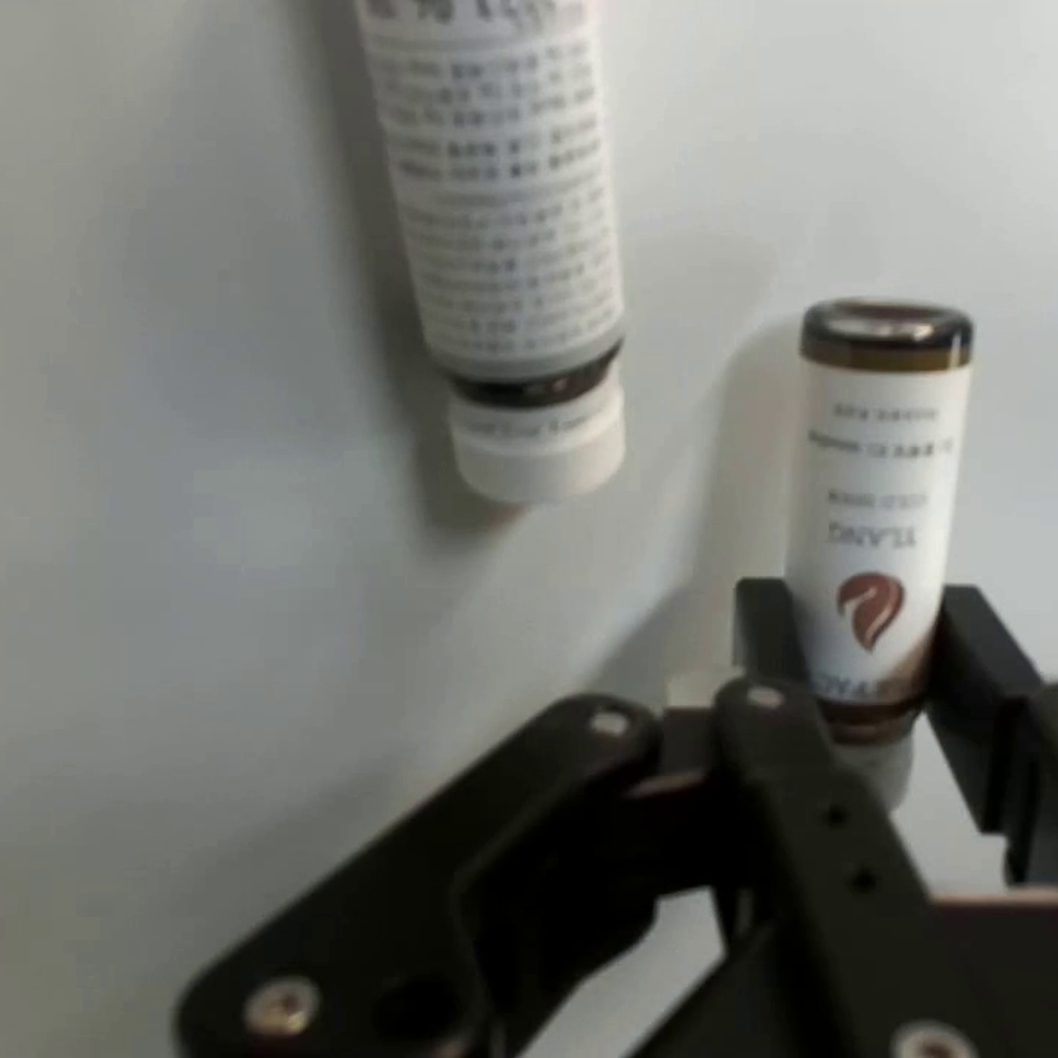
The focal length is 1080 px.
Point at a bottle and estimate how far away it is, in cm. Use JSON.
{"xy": [484, 63], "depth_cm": 10.0}
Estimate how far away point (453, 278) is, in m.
0.11
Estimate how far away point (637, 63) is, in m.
0.13
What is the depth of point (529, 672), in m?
0.18
